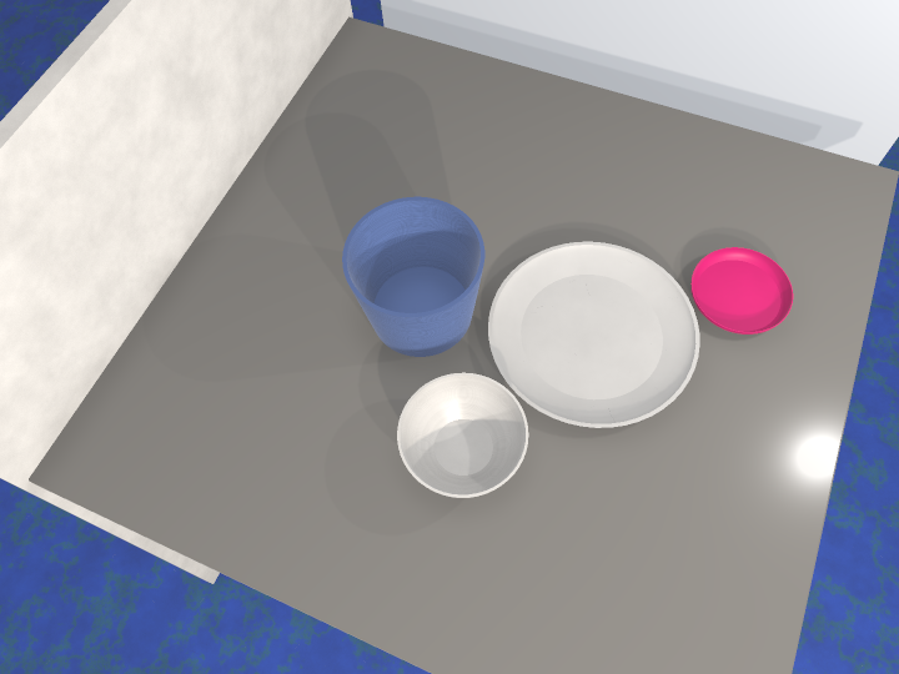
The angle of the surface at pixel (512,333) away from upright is 74°.
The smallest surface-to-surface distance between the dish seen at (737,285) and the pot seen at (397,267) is 25 centimeters.
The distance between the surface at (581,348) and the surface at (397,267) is 24 centimeters.
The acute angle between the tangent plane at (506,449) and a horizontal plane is 46°.
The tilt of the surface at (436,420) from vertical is 47°.
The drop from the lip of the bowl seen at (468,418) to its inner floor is 5 centimeters.
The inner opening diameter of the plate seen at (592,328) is 23 centimeters.
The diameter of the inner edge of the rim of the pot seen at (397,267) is 14 centimeters.
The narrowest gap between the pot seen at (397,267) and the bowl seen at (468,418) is 4 centimeters.
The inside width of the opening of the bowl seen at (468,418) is 13 centimeters.
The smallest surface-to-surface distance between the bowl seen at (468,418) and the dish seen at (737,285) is 25 centimeters.
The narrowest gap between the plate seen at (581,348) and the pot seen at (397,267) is 2 centimeters.
